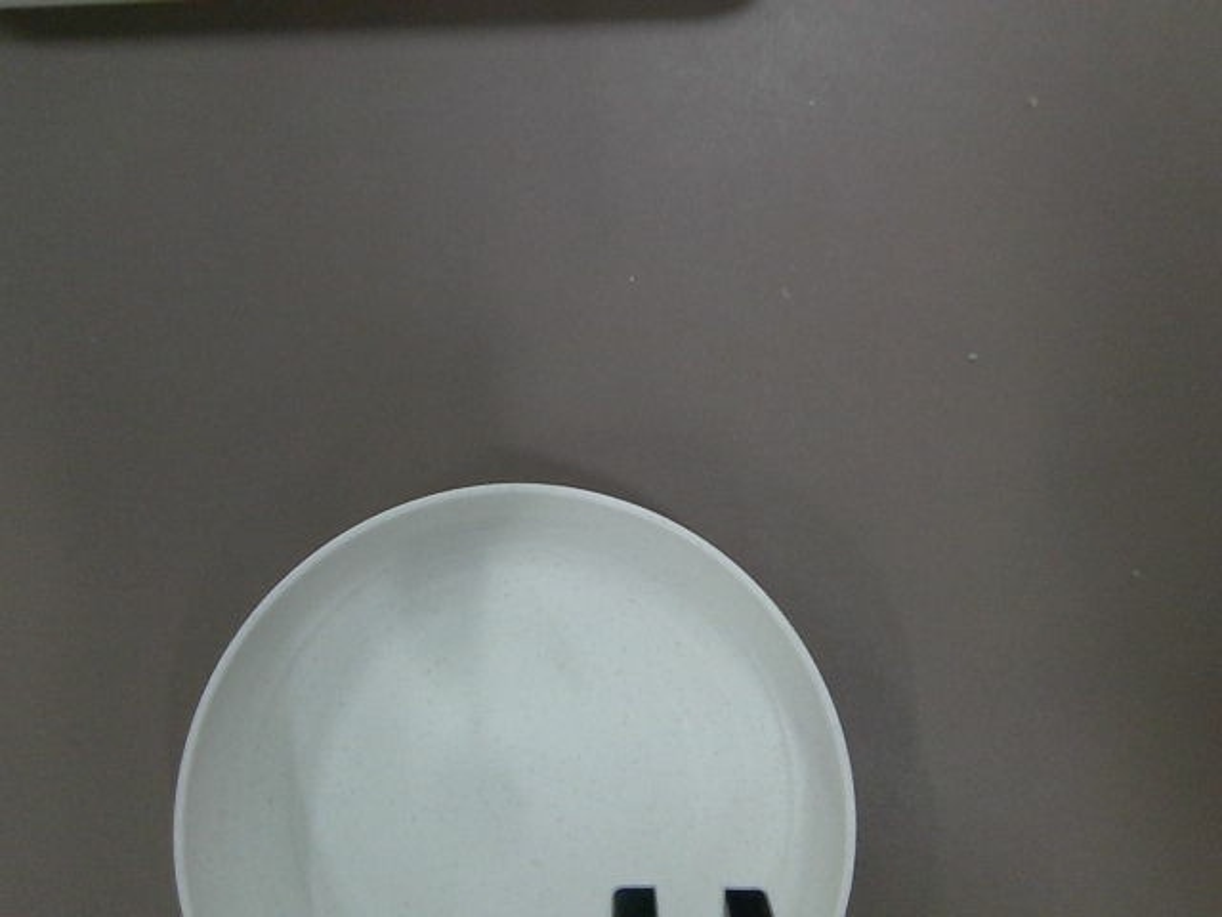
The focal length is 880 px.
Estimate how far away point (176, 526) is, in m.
0.287
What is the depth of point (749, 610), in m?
0.267
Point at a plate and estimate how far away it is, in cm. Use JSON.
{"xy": [520, 702], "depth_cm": 28.3}
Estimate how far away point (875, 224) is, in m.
0.303
